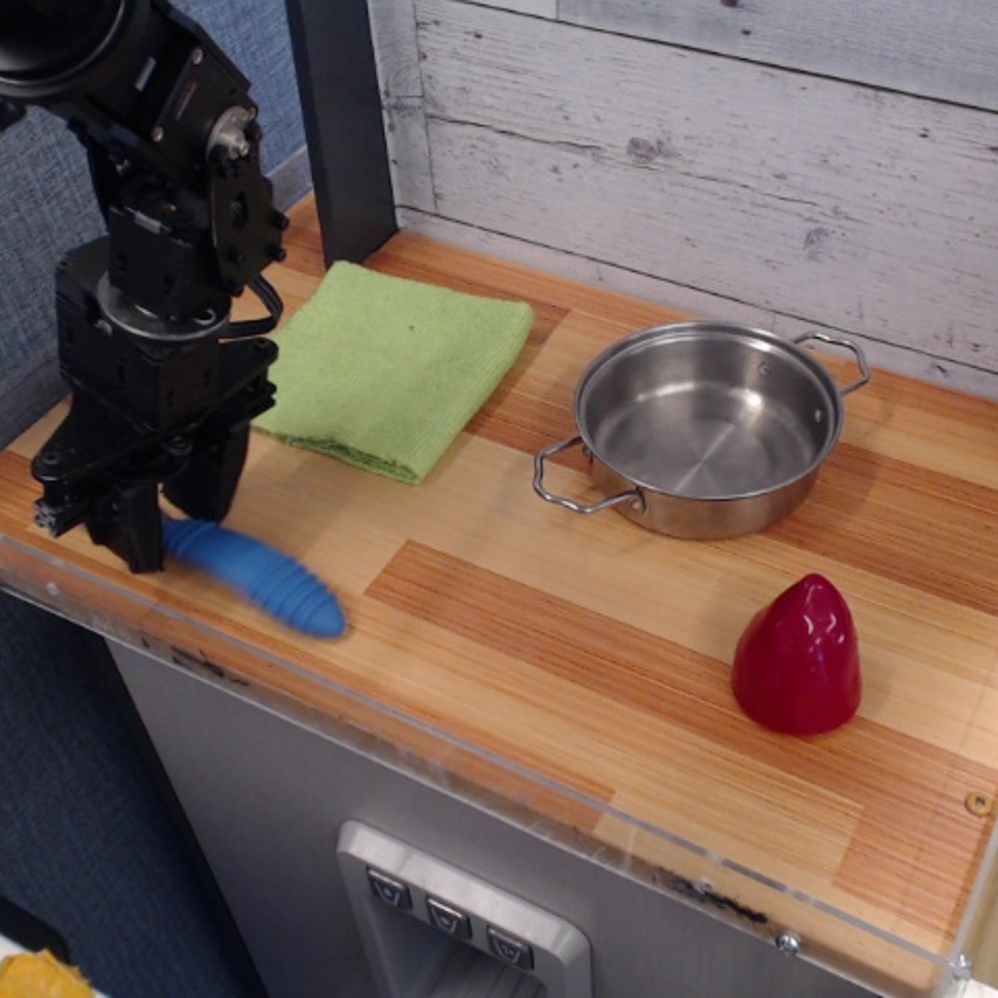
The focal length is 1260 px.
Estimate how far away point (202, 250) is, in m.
0.377
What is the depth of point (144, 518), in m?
0.432
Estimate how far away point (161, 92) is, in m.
0.318
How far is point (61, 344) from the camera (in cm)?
41.9
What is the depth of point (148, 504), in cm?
42.9
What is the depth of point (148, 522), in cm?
43.6
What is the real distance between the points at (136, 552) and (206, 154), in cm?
15.7
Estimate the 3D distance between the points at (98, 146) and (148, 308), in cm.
5.0
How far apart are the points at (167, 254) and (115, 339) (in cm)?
4.4
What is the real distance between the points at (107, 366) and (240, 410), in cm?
5.5
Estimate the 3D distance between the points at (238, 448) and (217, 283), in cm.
8.6
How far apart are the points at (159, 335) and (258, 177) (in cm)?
5.7
